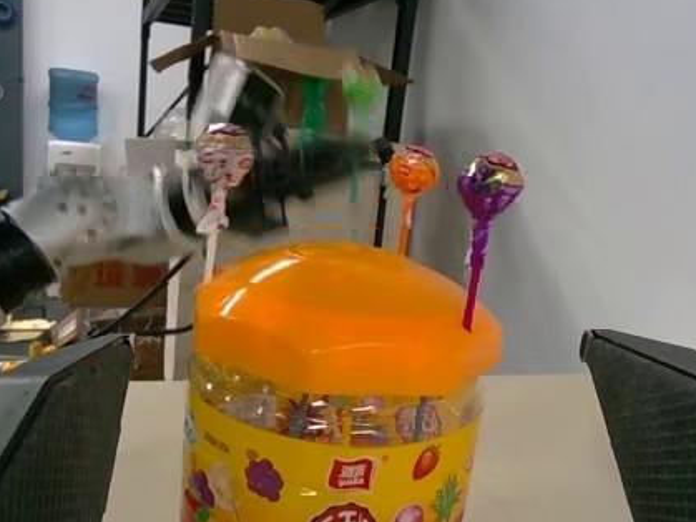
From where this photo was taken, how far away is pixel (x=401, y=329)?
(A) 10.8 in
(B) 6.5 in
(A)
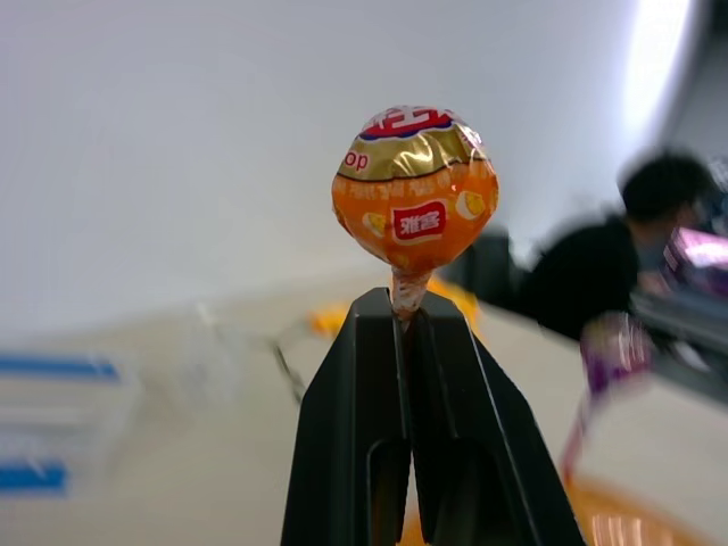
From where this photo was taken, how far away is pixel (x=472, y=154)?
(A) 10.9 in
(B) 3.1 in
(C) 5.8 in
(B)
